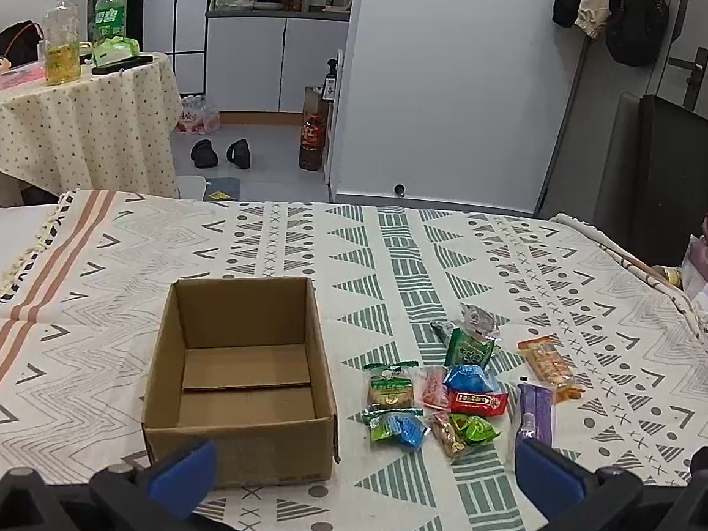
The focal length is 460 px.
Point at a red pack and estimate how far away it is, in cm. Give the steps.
Location: (459, 401)
Edges: (449, 403), (506, 404)
Apparent size = √((506 - 449)² + (404 - 403)²) = 57 px
Real size ≈ 6.4 cm
Depth = focal length × real size / apparent size = 460 × 6.4 / 57 = 51.6 cm
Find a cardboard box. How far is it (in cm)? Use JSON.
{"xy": [238, 376], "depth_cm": 48.4}
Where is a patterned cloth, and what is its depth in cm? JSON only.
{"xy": [44, 387], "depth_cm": 43.5}
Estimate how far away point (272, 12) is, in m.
2.191
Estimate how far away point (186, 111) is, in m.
2.320
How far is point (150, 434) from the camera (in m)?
0.308
